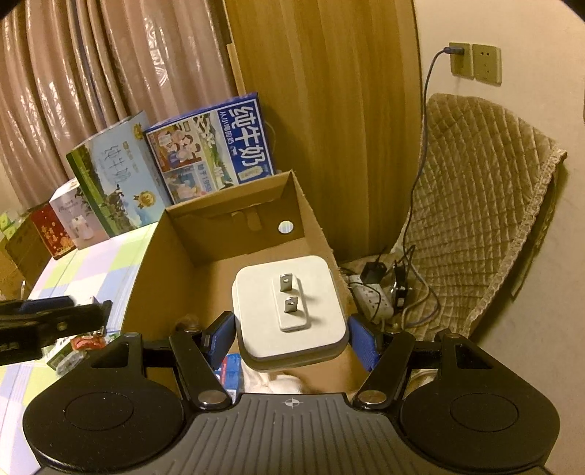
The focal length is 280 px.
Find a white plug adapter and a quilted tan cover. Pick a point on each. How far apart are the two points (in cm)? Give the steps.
White plug adapter: at (287, 309), depth ≈ 12.7 cm
Quilted tan cover: at (490, 167), depth ≈ 43.1 cm
Difference across the image ≈ 45.5 cm
Depth difference = 43.1 - 12.7 = 30.4 cm
Distance = √(difference across the image² + depth difference²) = √(45.5² + 30.4²) = 54.7 cm
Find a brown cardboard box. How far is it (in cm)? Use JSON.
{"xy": [206, 238], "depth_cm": 44.2}
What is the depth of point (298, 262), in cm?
14.7
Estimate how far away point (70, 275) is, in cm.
55.4
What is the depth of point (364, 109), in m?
0.665
